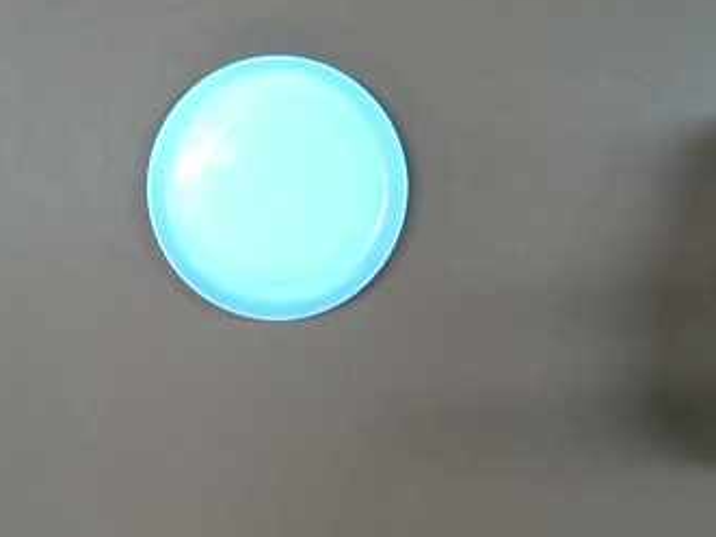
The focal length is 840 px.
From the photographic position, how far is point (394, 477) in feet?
2.090

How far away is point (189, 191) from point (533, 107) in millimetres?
253

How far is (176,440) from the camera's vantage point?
628 millimetres

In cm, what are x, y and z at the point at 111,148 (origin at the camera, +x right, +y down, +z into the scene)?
(-18.2, -8.8, 61.0)

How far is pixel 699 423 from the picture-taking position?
2.112 feet

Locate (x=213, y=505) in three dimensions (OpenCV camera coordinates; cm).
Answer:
(-11.3, 18.4, 63.3)

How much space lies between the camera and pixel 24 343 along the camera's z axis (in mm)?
617

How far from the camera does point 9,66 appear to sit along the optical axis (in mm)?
603

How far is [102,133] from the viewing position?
1.999 feet

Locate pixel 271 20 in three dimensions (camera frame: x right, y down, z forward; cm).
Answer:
(-6.3, -17.5, 60.9)

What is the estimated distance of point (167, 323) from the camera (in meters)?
0.621

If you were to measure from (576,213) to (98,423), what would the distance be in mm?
390

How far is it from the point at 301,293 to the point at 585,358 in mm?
216

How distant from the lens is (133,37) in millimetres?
605

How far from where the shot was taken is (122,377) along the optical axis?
62.2cm

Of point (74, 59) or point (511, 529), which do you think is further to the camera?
point (511, 529)

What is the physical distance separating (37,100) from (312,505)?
367mm

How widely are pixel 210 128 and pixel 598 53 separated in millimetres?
278

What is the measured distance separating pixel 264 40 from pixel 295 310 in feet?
0.638
